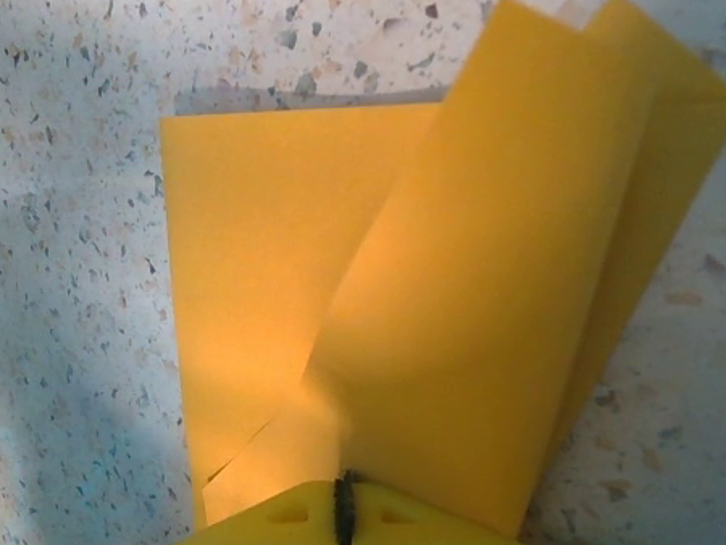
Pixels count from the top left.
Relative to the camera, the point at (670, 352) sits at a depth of 7 centimetres.
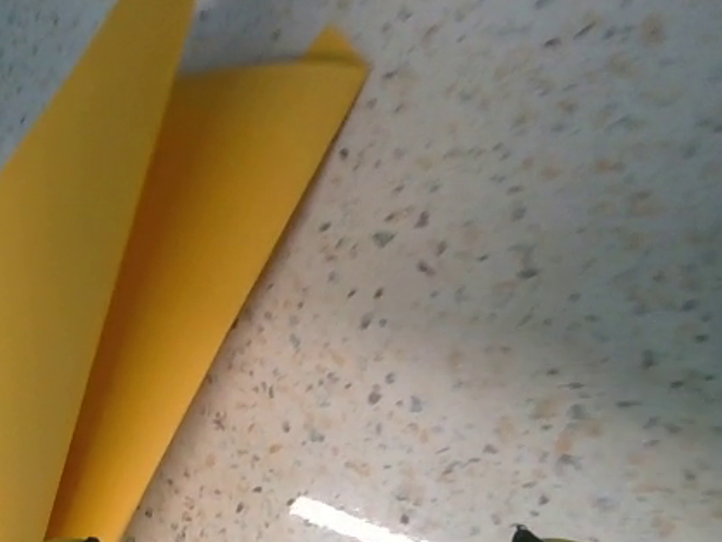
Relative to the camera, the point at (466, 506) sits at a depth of 14 centimetres.
